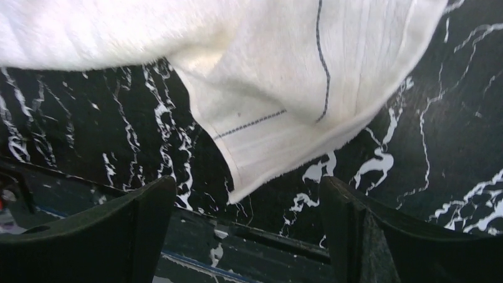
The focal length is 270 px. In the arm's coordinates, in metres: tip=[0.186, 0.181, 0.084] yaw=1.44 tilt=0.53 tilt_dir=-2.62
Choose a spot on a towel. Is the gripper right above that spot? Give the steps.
Towel: pixel (293, 65)
Spot straight below the gripper: (279, 134)
Offset right in the picture ≈ 0.013 m
Offset up in the picture ≈ 0.055 m
Picture right, in the arm's axes = (cos(yaw), sin(yaw)) = (cos(1.44), sin(1.44)) = (0.130, 0.991)
Picture up, in the arm's axes = (-sin(yaw), cos(yaw)) = (-0.991, 0.130)
Move = offset right × picture right + offset up × picture up = 0.013 × (0.130, 0.991) + 0.055 × (-0.991, 0.130) = (-0.053, 0.020) m
New position = tip + move = (0.186, 0.181) + (-0.053, 0.020) = (0.133, 0.201) m
Length of the move = √((-0.053)² + 0.020²) = 0.057 m
Lined up (within 0.02 m)? 0.057 ≥ 0.02, so no
